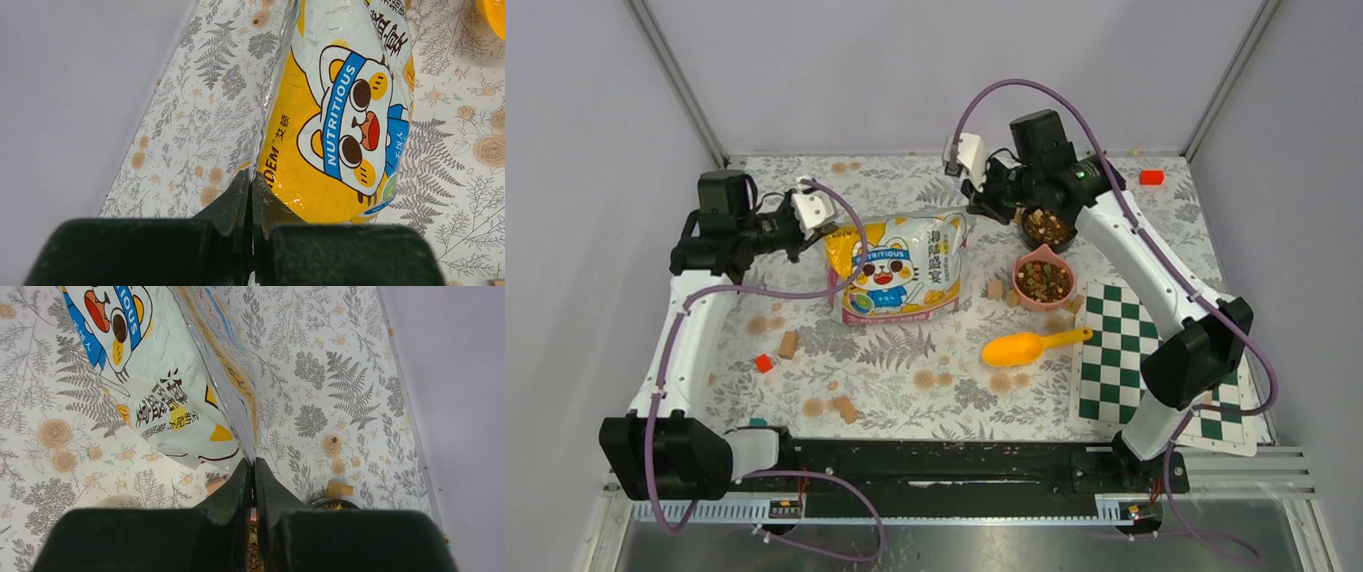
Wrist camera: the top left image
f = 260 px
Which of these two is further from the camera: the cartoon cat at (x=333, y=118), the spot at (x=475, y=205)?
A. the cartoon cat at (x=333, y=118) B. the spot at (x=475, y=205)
B. the spot at (x=475, y=205)
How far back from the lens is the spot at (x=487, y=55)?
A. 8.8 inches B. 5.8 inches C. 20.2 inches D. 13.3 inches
D. 13.3 inches
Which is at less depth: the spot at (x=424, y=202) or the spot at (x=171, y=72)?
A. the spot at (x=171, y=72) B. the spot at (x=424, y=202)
B. the spot at (x=424, y=202)
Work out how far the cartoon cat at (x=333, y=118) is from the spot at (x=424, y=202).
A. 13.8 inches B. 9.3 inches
B. 9.3 inches
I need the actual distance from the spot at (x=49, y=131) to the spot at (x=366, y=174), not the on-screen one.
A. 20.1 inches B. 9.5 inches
A. 20.1 inches
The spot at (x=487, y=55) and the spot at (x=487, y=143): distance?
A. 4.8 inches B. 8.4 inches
A. 4.8 inches
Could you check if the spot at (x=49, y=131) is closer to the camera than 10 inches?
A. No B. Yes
A. No
